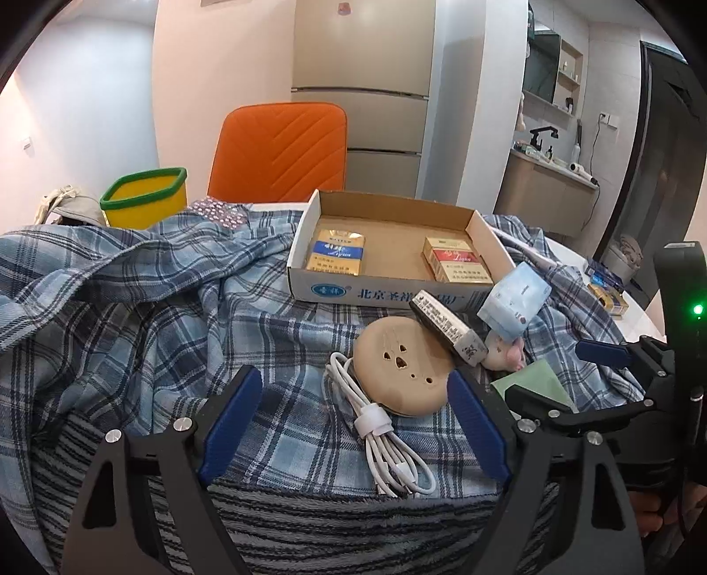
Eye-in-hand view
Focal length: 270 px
Q1. Looking at this photo, is point [240, 351] or point [427, 172] farther from where the picture was taken?
A1. point [427, 172]

Q2. Depth to point [480, 159], please. [centimeters] Digits only.
A2. 104.7

Q3. camera to point [541, 105] distance pls
[centimeters] Digits only.
A3. 114.0

